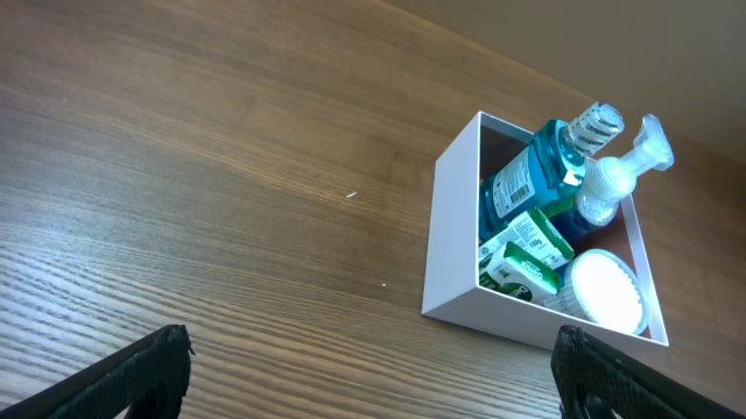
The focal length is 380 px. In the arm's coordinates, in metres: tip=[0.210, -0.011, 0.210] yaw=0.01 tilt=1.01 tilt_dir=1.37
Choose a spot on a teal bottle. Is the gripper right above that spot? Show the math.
Teal bottle: pixel (542, 176)
Going straight down, the gripper lands at: (269, 396)
Offset right in the picture ≈ 0.200 m
Offset up in the picture ≈ 0.176 m
Picture right, in the arm's axes = (cos(yaw), sin(yaw)) = (cos(0.01), sin(0.01)) = (1.000, 0.010)
Picture up, in the arm's axes = (-sin(yaw), cos(yaw)) = (-0.010, 1.000)
Move = offset right × picture right + offset up × picture up = 0.200 × (1.000, 0.010) + 0.176 × (-0.010, 1.000) = (0.198, 0.178) m
New position = tip + move = (0.210, -0.011) + (0.198, 0.178) = (0.408, 0.167) m
Length of the move = √(0.198² + 0.178²) = 0.266 m
Lined up (within 0.02 m)? 0.266 ≥ 0.02, so no
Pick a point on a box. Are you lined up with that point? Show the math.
Box: pixel (459, 303)
Going straight down, the gripper lands at: (269, 396)
Offset right in the picture ≈ 0.137 m
Offset up in the picture ≈ 0.071 m
Picture right, in the arm's axes = (cos(yaw), sin(yaw)) = (cos(0.01), sin(0.01)) = (1.000, 0.010)
Picture up, in the arm's axes = (-sin(yaw), cos(yaw)) = (-0.010, 1.000)
Move = offset right × picture right + offset up × picture up = 0.137 × (1.000, 0.010) + 0.071 × (-0.010, 1.000) = (0.136, 0.072) m
New position = tip + move = (0.210, -0.011) + (0.136, 0.072) = (0.346, 0.061) m
Length of the move = √(0.136² + 0.072²) = 0.154 m
Lined up (within 0.02 m)? 0.154 ≥ 0.02, so no
